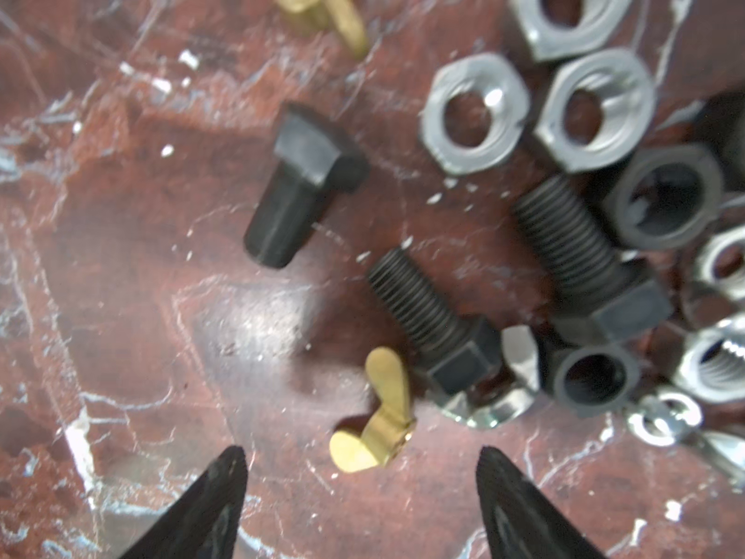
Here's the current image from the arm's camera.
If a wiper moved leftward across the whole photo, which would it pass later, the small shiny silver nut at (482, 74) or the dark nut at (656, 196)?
the small shiny silver nut

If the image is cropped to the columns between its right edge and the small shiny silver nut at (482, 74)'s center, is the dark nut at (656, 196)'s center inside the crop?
yes

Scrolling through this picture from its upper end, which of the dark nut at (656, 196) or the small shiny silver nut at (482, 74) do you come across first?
the small shiny silver nut

